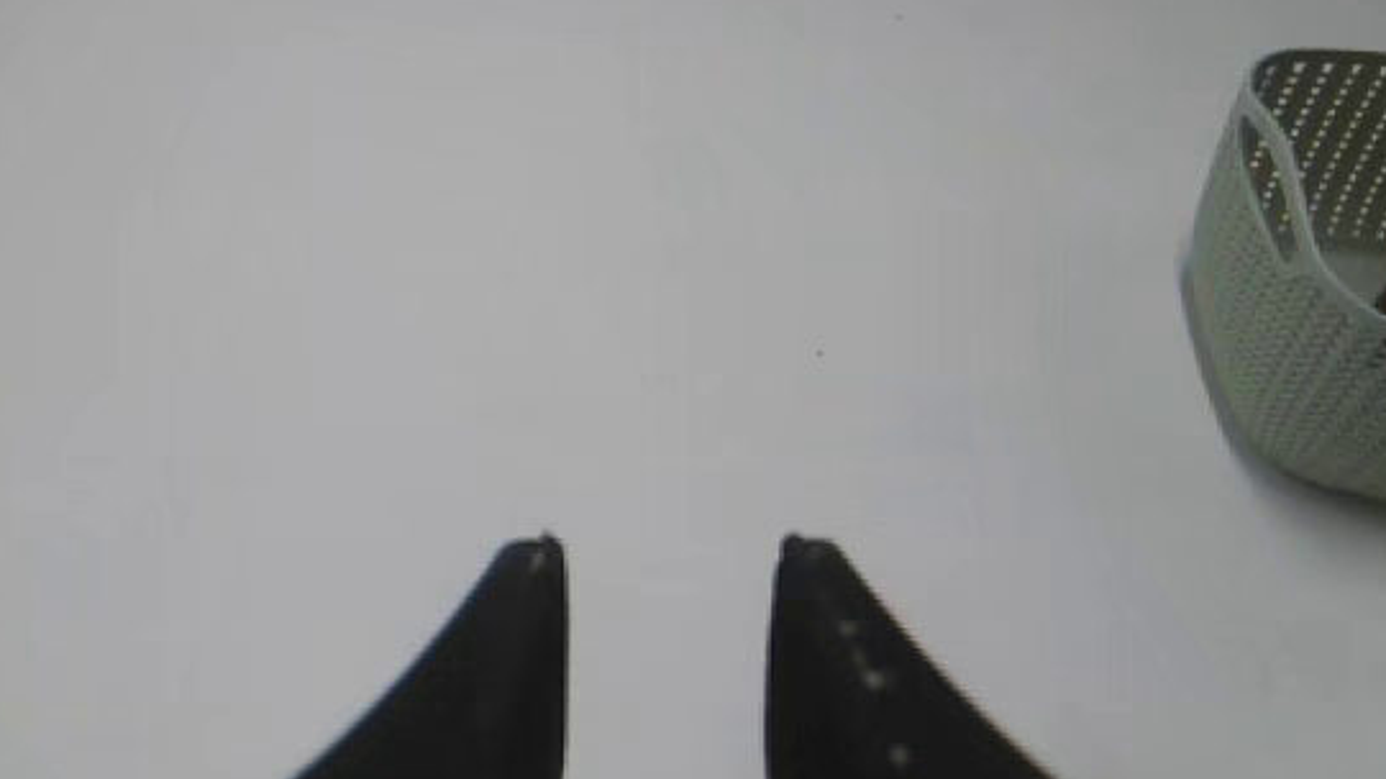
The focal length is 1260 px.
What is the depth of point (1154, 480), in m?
0.408
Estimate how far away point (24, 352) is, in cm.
42.5
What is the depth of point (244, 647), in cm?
35.5
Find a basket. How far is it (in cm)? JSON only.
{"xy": [1320, 360], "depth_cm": 36.7}
